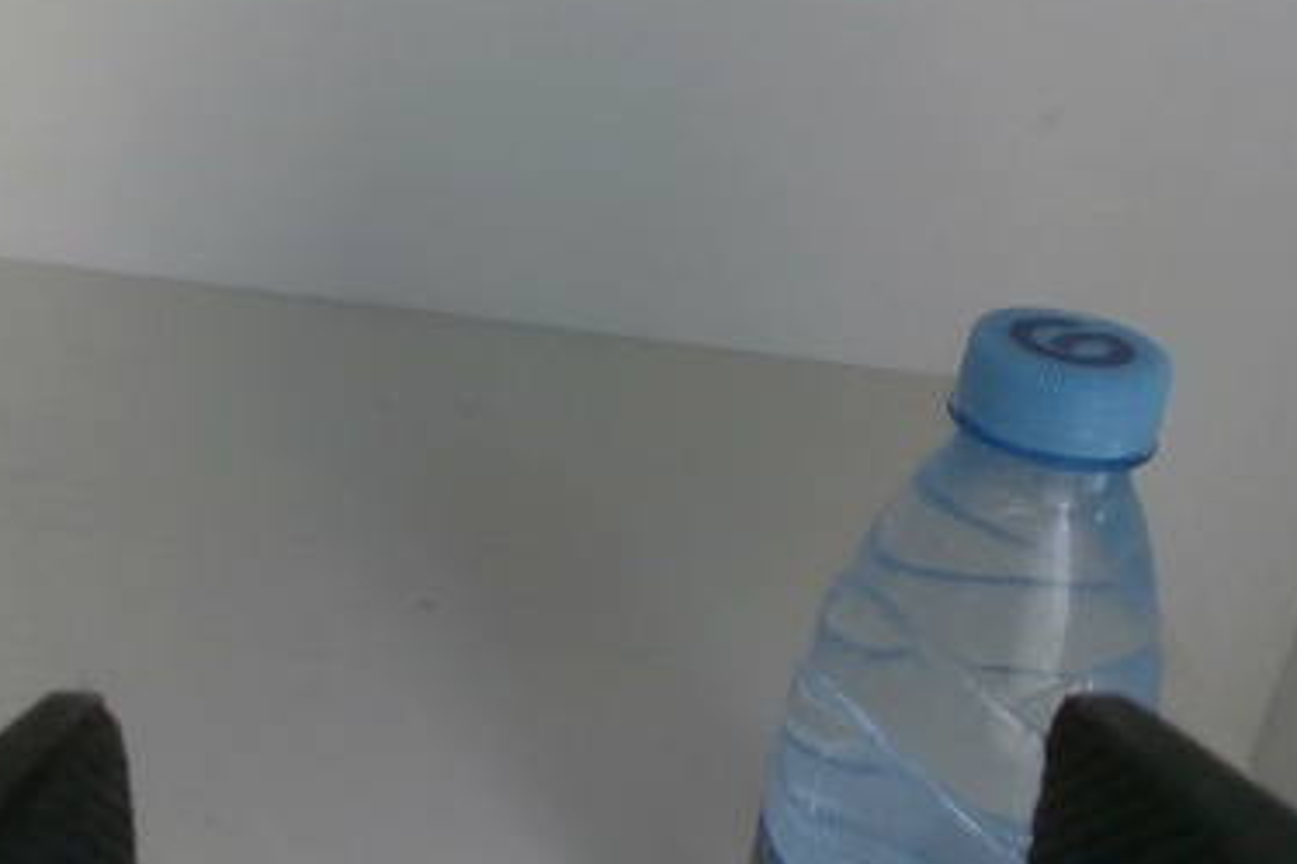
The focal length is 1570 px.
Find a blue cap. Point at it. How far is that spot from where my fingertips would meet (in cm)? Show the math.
Where the fingertips would meet: pixel (596, 794), depth ≈ 11.9 cm
Blue cap: pixel (1069, 376), depth ≈ 23.4 cm
Forward = object depth − fingertip depth = 23.4 − 11.9 = 11.5 cm
Right of the fingertips ≈ 7.7 cm
Down from the fingertips ≈ -3.2 cm
Distance = √(forward² + right² + down²) = √(11.5² + 7.7² + (-3.2)²) = 14.2 cm
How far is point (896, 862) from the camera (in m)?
0.257
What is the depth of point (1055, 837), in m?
0.114
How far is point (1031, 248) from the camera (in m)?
0.633
